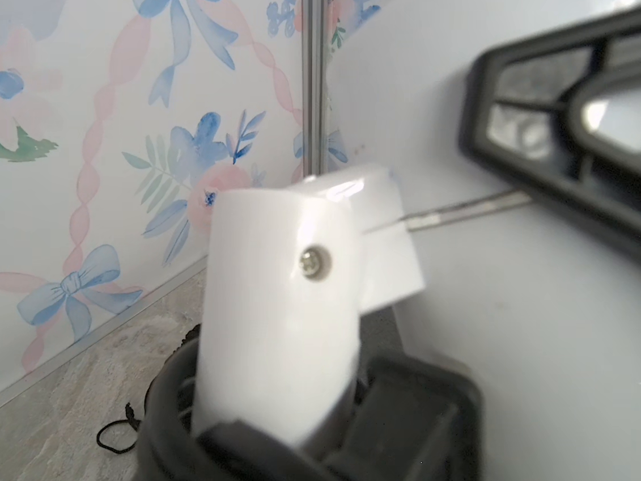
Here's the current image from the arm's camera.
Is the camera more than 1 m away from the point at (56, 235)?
nope

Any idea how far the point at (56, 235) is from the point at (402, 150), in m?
0.513

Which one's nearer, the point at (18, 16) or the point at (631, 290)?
point at (631, 290)

